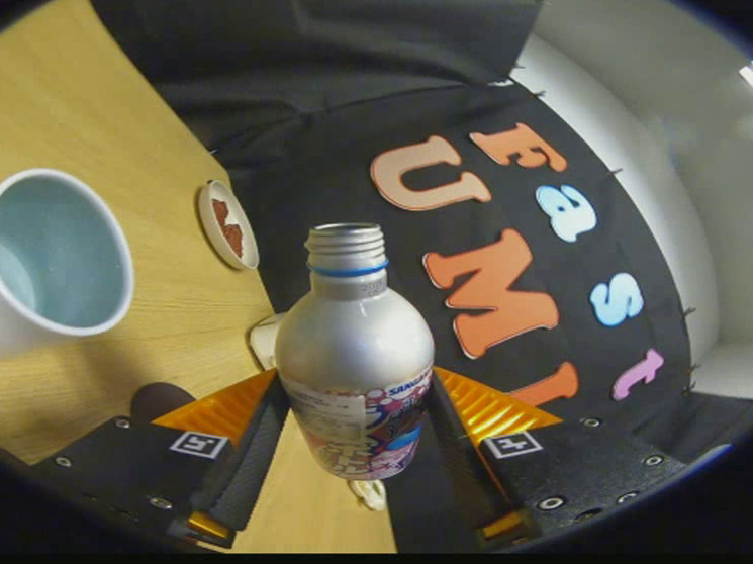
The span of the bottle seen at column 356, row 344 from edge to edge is 59 millimeters.
